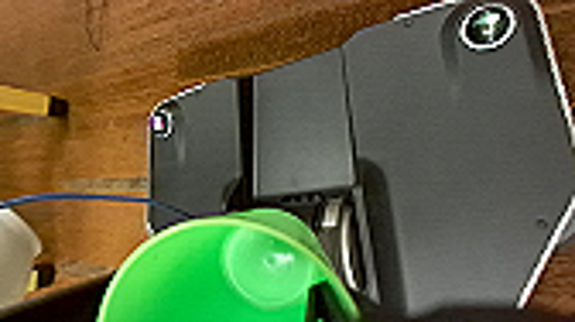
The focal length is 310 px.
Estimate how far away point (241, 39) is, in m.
0.842
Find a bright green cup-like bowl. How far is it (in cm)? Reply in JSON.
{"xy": [231, 268], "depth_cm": 17.0}
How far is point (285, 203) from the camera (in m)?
0.502
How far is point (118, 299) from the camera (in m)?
0.122
